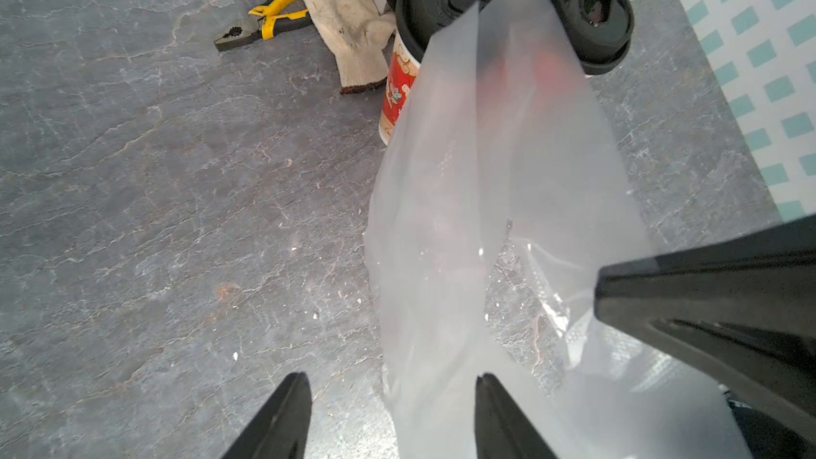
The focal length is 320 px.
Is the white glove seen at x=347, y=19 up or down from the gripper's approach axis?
up

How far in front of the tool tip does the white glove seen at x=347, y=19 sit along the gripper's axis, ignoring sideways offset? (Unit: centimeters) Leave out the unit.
39.5

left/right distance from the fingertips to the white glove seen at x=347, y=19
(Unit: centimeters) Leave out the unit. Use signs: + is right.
-5.0

